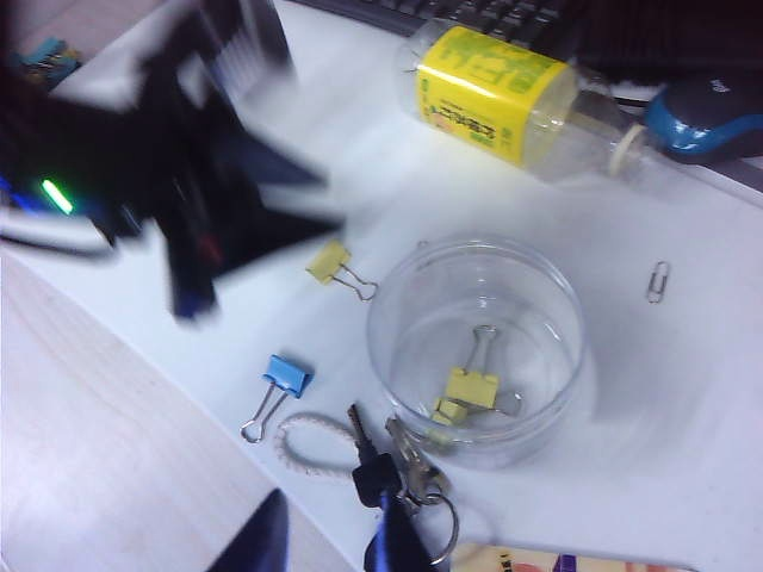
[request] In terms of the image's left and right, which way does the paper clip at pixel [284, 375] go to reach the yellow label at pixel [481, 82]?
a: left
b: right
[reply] b
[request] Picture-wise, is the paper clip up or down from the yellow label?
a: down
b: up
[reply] a
